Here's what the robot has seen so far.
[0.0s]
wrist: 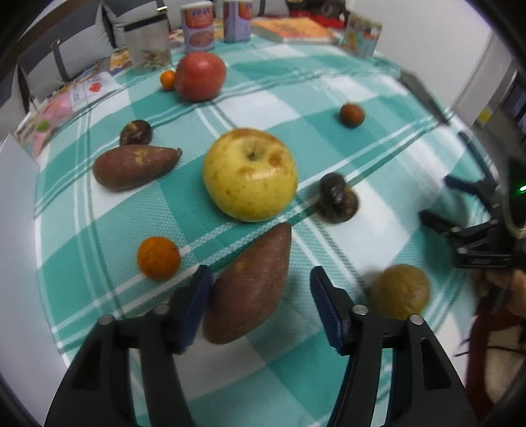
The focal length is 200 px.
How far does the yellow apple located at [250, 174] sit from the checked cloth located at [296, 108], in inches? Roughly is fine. 6 inches
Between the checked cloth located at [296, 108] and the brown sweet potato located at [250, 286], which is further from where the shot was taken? the checked cloth
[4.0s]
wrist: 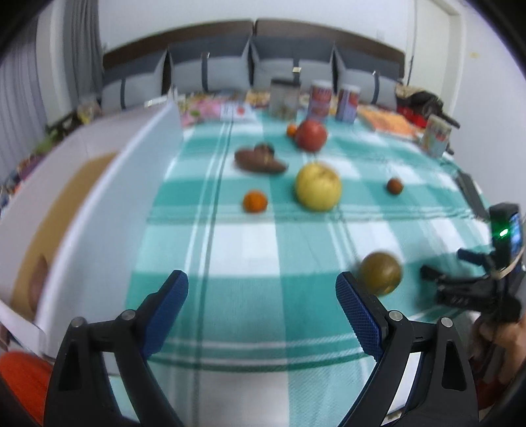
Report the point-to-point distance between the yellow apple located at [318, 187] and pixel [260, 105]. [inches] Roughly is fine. 32 inches
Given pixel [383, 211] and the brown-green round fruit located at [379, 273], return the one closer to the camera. the brown-green round fruit located at [379, 273]
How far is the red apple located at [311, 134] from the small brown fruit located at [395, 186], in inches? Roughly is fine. 7 inches
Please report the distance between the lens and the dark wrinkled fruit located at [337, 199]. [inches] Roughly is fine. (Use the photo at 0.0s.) 6 inches
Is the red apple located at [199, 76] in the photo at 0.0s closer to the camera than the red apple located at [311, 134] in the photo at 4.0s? yes
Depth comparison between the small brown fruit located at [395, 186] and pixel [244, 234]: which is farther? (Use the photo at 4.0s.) the small brown fruit located at [395, 186]
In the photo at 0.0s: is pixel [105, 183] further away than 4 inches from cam yes
